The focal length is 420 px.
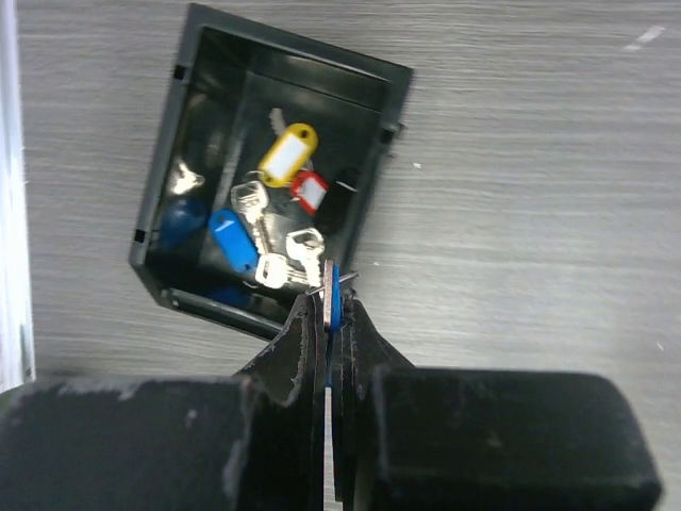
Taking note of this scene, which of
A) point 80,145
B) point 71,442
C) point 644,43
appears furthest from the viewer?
point 80,145

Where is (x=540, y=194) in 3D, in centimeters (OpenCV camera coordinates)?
(13.3, -4.3, 27.9)

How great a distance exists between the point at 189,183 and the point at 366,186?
115 millimetres

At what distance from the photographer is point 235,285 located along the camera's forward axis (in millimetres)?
298

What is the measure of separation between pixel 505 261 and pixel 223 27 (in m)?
0.223

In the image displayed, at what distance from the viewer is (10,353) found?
0.341 m

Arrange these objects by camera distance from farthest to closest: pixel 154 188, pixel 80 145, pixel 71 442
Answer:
pixel 80 145, pixel 154 188, pixel 71 442

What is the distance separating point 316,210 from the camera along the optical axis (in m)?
0.290

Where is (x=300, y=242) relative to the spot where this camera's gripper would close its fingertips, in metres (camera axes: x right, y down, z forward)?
(-0.025, -0.029, 0.144)

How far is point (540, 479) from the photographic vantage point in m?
0.030

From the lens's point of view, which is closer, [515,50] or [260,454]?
[260,454]

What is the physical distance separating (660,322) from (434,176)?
184 millimetres

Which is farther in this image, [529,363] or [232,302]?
[529,363]

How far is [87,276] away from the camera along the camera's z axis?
31.8 cm

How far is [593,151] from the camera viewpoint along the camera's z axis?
0.272 metres

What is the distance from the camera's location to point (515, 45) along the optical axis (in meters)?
0.267

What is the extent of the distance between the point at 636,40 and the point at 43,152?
41.5cm

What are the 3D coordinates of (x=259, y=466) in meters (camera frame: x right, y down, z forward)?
(-0.008, 0.021, 0.042)

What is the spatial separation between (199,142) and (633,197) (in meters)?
0.281

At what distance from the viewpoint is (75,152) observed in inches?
12.00

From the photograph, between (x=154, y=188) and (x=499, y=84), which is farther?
(x=499, y=84)

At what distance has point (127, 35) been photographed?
289 millimetres

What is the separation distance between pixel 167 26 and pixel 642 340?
0.393 meters

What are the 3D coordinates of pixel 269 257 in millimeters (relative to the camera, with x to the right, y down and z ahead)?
(-51, -1, 296)

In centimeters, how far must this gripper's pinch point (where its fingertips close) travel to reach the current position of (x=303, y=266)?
15.0

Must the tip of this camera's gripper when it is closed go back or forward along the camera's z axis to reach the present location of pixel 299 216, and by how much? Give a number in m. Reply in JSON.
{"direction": "forward", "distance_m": 0.143}

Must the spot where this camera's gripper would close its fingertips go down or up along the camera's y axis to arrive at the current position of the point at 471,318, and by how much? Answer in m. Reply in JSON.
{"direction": "down", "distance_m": 0.025}
